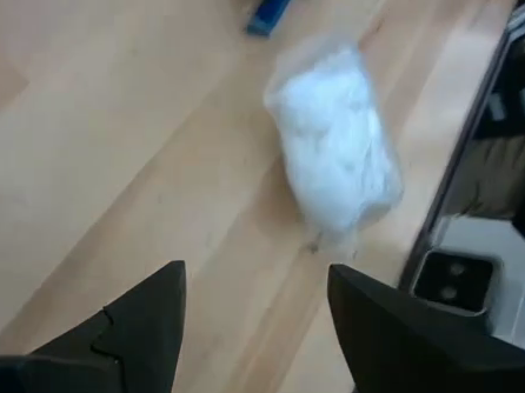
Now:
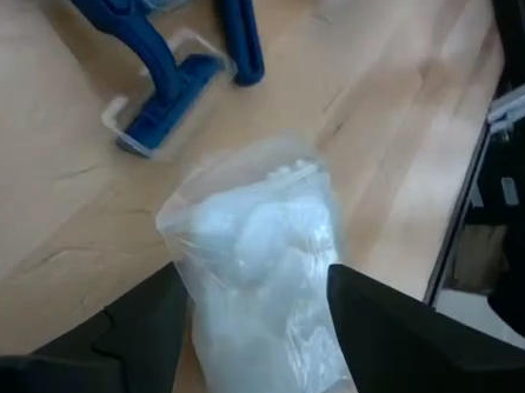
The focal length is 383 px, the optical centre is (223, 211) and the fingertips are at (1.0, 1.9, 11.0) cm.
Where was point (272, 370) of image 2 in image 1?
[338, 184]
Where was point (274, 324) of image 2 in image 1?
[336, 158]
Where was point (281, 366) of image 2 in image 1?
[344, 183]
